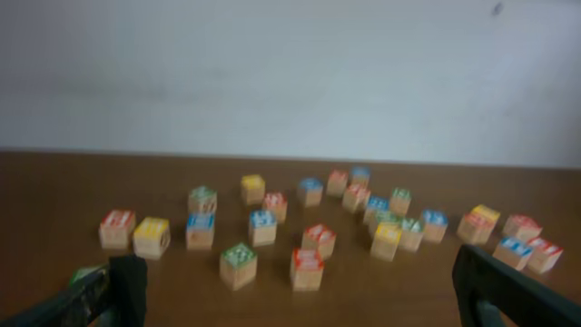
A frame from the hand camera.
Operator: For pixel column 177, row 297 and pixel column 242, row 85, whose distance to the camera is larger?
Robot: pixel column 242, row 85
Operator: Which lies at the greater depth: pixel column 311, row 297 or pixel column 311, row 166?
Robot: pixel column 311, row 166
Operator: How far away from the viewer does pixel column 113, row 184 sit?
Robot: roughly 48.9cm
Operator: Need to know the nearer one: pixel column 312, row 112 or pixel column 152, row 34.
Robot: pixel column 152, row 34
